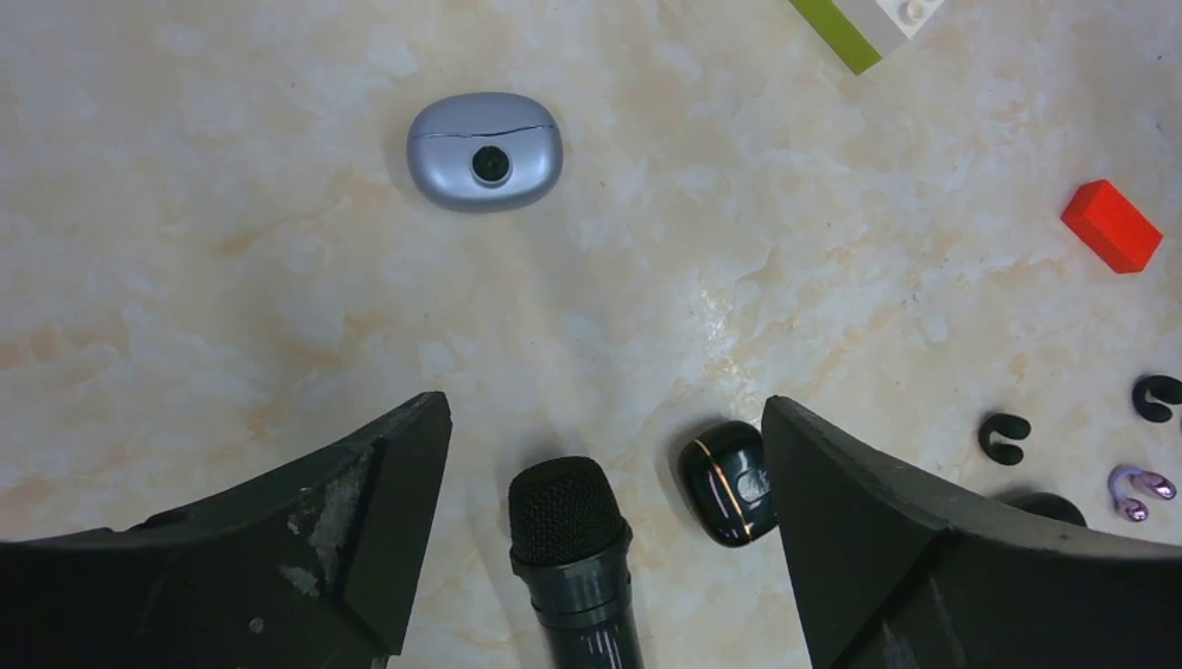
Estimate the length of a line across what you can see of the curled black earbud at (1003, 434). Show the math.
True size ≈ 2.6 cm
Edge pixels: (996, 461), (1009, 414)
Size in pixels = √((1009 - 996)² + (461 - 414)²) = 49 px
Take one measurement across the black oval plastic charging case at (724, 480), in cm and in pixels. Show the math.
True size ≈ 5.3 cm
Edge pixels: (715, 427), (737, 546)
Size in pixels = √((737 - 715)² + (546 - 427)²) = 121 px
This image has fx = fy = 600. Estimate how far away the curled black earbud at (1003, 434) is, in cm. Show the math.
Distance = focal length × true size / size in pixels = 600 × 2.6 / 49 = 31.8 cm
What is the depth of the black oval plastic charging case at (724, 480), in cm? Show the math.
Distance = focal length × true size / size in pixels = 600 × 5.3 / 121 = 26.3 cm
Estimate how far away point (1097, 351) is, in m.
0.33
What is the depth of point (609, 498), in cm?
24.1
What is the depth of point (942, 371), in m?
0.31
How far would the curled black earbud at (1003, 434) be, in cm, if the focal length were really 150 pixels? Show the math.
Distance = focal length × true size / size in pixels = 150 × 2.6 / 49 = 8.0 cm
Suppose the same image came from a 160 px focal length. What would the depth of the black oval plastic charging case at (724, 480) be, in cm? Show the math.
Distance = focal length × true size / size in pixels = 160 × 5.3 / 121 = 7.0 cm
